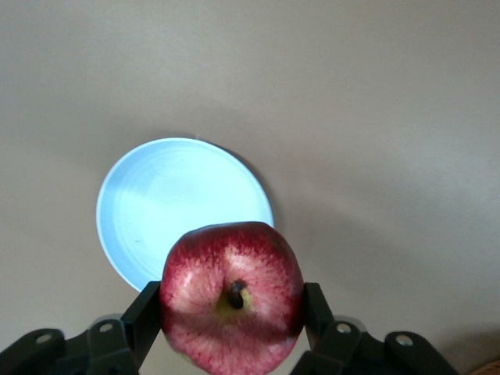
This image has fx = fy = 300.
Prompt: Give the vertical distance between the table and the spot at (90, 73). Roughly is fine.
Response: 0.00 metres

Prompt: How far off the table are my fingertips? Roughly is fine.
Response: 0.19 metres

